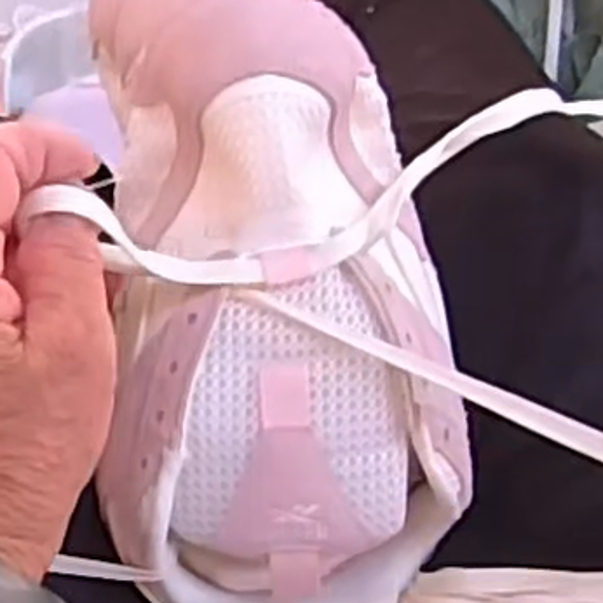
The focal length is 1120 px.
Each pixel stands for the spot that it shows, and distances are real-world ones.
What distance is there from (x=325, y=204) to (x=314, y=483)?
0.090m

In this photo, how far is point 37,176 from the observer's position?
309 mm

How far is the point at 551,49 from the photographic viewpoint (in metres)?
0.739

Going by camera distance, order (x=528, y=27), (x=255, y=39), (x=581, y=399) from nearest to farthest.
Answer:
(x=255, y=39) → (x=581, y=399) → (x=528, y=27)

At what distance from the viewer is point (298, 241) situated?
358 mm

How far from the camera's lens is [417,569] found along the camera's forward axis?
0.395 meters

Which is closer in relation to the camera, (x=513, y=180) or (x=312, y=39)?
(x=312, y=39)

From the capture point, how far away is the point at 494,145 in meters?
0.423

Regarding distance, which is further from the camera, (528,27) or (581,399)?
(528,27)

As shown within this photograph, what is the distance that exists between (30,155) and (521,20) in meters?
0.521

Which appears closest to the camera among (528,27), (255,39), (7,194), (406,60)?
(7,194)

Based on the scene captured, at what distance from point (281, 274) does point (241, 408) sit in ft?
0.146

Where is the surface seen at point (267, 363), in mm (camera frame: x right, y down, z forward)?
(-11, 20, 353)

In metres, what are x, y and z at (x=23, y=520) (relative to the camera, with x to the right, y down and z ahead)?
(-0.069, 0.055, 0.279)

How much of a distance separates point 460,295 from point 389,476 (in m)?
0.082

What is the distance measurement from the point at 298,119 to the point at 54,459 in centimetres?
13.2

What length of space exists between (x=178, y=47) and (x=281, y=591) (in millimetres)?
178

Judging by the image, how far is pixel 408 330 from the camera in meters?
0.361

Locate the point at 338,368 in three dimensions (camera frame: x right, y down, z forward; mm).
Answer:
(12, 21, 354)

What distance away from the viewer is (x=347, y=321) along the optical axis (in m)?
0.355

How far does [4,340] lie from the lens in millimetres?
278

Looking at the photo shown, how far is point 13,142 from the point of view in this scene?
300 millimetres
